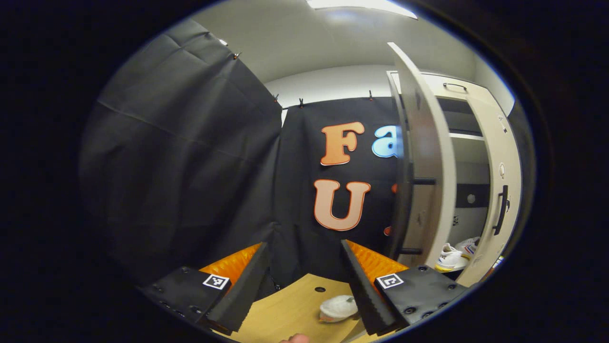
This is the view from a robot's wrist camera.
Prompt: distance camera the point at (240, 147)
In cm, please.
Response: 65.1 centimetres.

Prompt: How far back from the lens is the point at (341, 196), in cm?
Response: 81.7 centimetres.

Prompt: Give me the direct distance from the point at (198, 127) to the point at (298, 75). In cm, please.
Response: 187.5 centimetres.

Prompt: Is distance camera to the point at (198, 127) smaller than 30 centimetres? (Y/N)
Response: N.

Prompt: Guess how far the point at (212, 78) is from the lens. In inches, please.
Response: 16.7 inches.

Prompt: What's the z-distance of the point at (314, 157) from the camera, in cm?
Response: 94.2 centimetres.

